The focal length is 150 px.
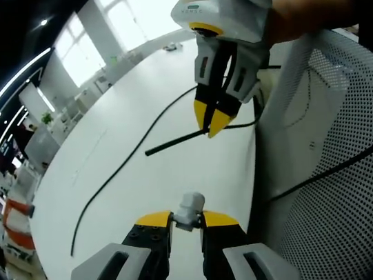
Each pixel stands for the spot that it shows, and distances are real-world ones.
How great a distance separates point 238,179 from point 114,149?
0.383 metres

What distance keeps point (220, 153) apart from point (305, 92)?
0.642 ft

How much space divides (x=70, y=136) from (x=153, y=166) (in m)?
0.857

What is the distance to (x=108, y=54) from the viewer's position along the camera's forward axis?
216.1cm

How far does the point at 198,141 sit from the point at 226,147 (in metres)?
0.069

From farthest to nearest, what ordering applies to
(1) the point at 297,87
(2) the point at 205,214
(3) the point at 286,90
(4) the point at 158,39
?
(4) the point at 158,39 > (3) the point at 286,90 > (1) the point at 297,87 > (2) the point at 205,214

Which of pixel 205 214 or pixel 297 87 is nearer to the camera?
pixel 205 214

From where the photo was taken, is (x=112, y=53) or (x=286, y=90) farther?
(x=112, y=53)

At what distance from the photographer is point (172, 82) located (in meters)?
0.620

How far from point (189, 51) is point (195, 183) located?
3.416ft

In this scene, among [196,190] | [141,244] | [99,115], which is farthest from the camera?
[99,115]

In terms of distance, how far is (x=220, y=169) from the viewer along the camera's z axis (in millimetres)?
262

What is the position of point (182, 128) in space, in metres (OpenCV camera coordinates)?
(-0.009, -0.032, 0.380)

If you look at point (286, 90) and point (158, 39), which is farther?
point (158, 39)

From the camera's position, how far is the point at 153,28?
178.5 centimetres

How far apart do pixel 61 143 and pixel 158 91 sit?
2.638 m

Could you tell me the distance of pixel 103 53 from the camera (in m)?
2.149

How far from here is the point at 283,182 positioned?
18.5cm

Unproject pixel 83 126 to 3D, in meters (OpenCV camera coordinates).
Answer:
(-0.664, -0.094, 0.768)

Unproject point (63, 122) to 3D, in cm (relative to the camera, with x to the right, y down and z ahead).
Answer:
(-244.4, -37.0, 214.3)

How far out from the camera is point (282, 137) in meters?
0.213

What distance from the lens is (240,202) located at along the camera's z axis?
208mm

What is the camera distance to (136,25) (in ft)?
5.772
